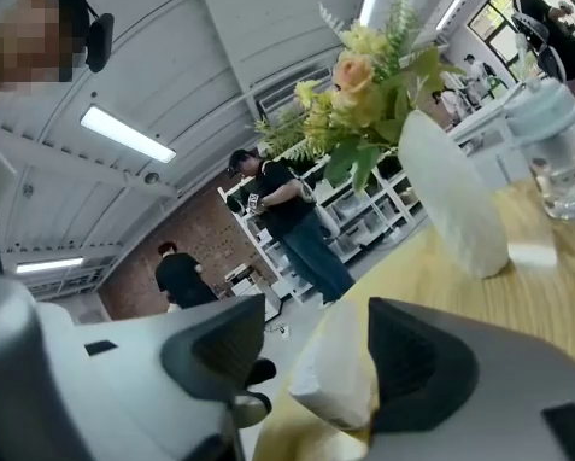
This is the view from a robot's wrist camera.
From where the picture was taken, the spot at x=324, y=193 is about 2.45 metres away.
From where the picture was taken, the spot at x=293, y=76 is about 2.21 metres away.
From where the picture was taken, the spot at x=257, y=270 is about 3.20 metres away.
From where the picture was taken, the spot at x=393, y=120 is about 0.14 metres away.
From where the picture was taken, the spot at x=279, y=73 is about 1.97 metres away.
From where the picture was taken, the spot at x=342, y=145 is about 0.17 metres away.
